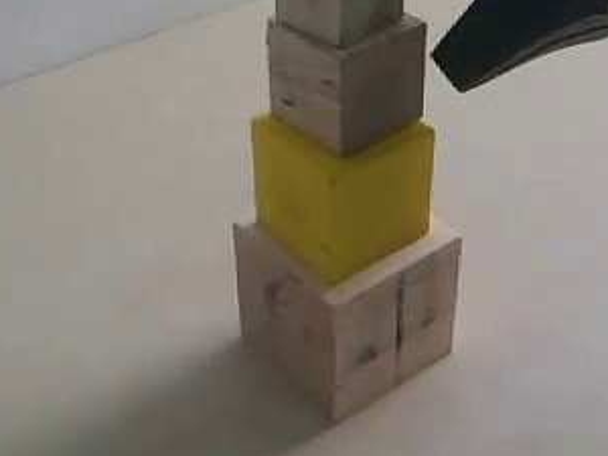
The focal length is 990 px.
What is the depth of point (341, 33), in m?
0.40
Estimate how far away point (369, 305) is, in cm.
45.0
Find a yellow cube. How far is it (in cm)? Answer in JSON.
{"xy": [341, 215], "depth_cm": 42.7}
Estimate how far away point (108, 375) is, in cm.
50.9
